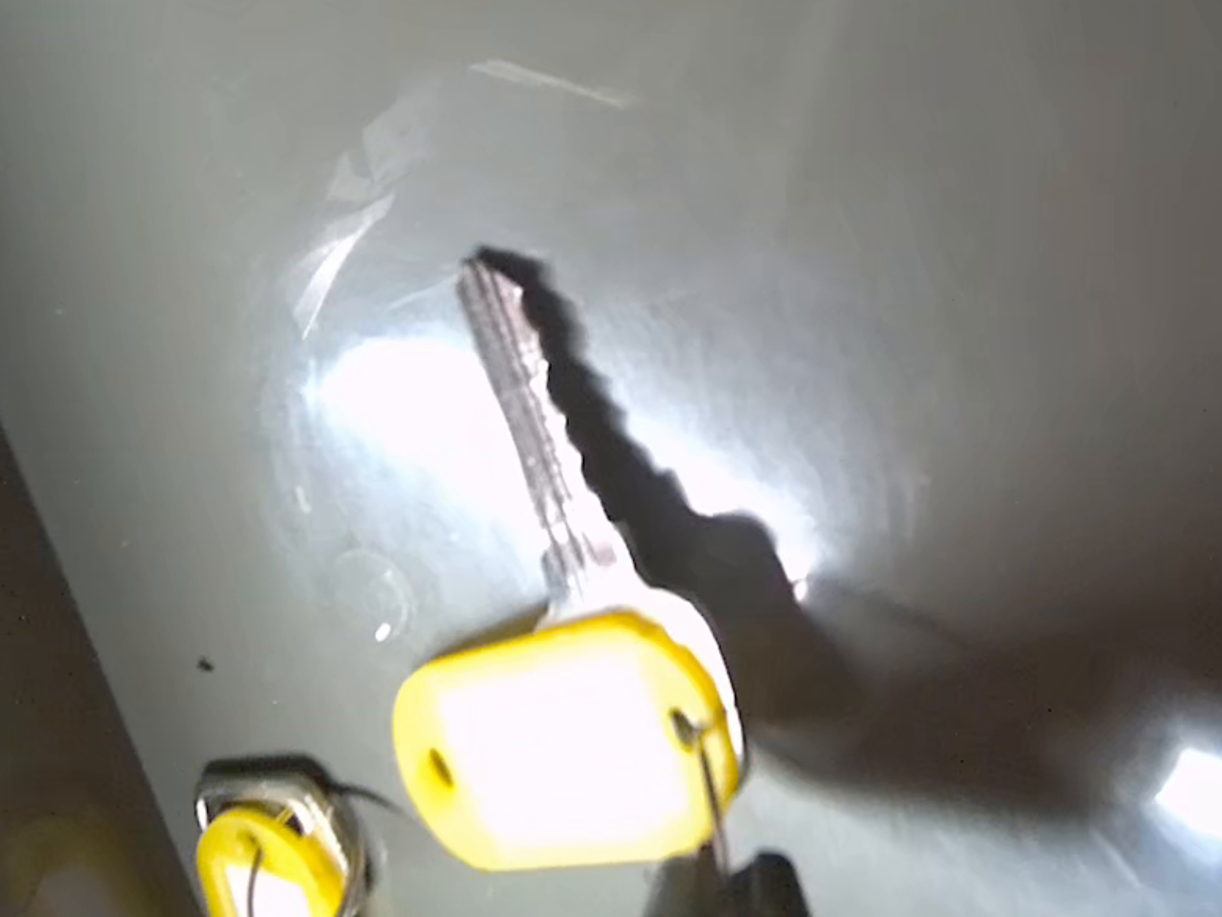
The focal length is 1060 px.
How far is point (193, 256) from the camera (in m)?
0.12
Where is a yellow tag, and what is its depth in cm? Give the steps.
Location: (544, 748)
Endpoints: (534, 633), (597, 863)
Size in the image = √((597 − 534)² + (863 − 633)²) = 238 px
Physical size ≈ 2.4 cm
Depth = focal length × physical size ÷ size in the image = 1060 × 2.4 ÷ 238 = 10.7 cm
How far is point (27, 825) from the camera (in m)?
0.13
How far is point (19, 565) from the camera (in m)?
0.14
